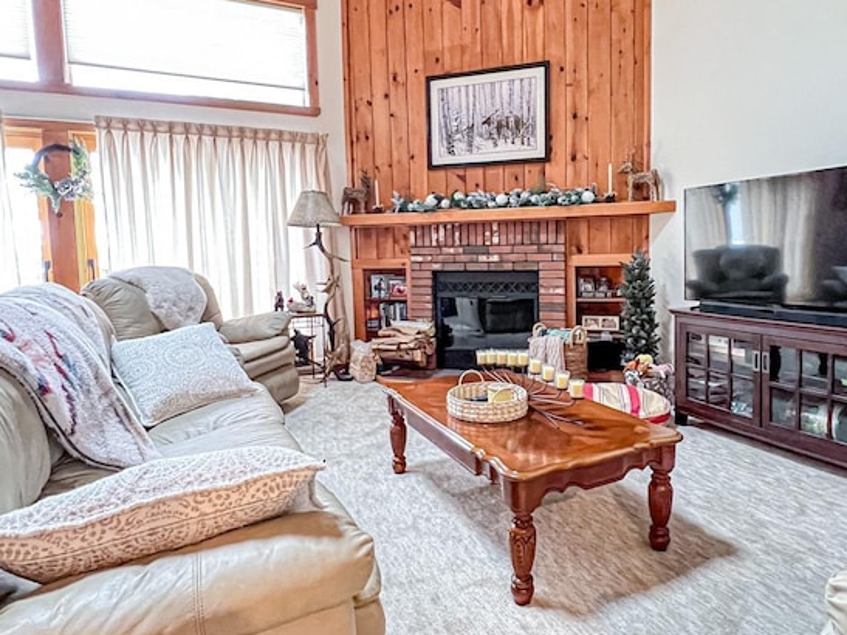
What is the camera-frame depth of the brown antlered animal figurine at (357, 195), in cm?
519.1
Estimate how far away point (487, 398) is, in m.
2.199
